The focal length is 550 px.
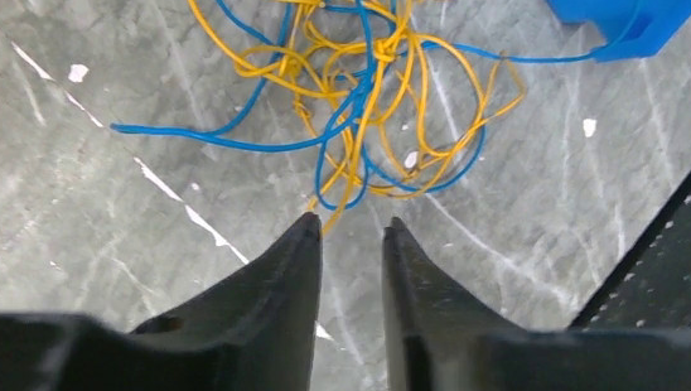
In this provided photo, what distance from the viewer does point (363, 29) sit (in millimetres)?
239

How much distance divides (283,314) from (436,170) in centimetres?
17.5

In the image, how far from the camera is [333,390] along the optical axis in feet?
0.842

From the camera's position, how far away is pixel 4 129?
0.202m

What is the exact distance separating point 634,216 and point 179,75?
0.830 ft

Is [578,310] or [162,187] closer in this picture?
[162,187]

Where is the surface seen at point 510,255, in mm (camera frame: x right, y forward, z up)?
(85, 278, -31)

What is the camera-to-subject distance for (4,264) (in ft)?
0.684

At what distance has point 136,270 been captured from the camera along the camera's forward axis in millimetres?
223

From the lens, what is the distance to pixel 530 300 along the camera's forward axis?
286mm

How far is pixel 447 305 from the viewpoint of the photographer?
85mm

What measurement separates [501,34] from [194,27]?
0.144 m

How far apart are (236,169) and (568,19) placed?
0.584 ft

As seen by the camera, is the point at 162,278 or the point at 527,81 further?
the point at 527,81

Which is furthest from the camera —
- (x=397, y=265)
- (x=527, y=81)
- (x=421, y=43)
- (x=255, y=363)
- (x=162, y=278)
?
(x=527, y=81)

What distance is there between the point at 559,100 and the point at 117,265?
222 millimetres

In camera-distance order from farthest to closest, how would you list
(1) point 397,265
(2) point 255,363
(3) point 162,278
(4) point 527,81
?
1. (4) point 527,81
2. (3) point 162,278
3. (1) point 397,265
4. (2) point 255,363

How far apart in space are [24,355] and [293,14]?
21.2cm

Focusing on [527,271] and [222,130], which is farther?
[527,271]

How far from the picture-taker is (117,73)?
0.693 feet

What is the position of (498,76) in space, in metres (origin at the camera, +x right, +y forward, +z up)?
(0.076, 0.263, 0.059)

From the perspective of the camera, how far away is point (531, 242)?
11.09 inches

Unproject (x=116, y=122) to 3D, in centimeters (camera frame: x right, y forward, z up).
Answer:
(-8.8, 21.4, 2.8)
